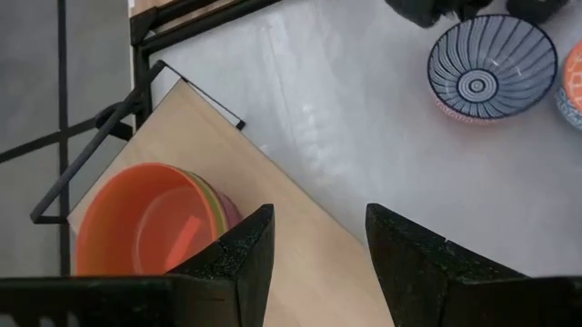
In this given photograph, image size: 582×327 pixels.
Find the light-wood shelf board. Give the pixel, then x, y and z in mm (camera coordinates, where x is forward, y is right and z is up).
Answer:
(282, 196), at (249, -9, -26)

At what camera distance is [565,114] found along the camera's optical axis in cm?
30.0

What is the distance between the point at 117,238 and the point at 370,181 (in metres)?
0.281

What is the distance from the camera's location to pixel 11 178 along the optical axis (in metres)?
1.828

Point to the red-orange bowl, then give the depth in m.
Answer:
(145, 227), 0.254 m

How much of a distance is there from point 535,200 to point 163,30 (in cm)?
61.6

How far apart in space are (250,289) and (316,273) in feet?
0.559

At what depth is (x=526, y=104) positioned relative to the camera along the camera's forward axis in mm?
309

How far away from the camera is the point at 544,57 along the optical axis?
0.301 m

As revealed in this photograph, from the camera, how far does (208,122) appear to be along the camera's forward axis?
0.935 feet

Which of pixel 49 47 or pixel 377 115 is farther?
pixel 49 47

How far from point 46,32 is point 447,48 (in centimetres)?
269.2

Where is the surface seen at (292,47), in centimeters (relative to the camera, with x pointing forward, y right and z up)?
(45.4, -0.2, 18.3)

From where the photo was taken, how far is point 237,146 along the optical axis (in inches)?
10.65

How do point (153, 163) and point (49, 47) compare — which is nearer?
point (153, 163)

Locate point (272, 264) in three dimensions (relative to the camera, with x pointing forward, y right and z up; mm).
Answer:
(97, -7, -33)

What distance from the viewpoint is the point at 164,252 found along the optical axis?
0.244 meters

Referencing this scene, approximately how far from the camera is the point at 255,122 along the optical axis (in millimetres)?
446

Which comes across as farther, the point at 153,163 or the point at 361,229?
the point at 361,229
